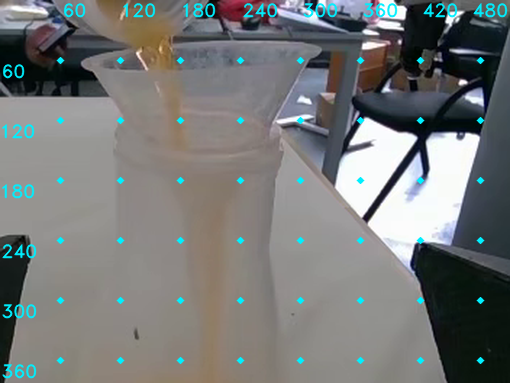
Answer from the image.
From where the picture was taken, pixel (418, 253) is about 4.1 inches away.
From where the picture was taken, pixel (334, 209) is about 17.6 inches away.
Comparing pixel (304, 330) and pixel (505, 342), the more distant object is pixel (304, 330).
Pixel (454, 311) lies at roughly 3.5 inches from the camera.
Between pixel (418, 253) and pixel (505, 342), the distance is 1.1 inches.
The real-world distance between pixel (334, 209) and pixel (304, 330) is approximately 6.7 inches.
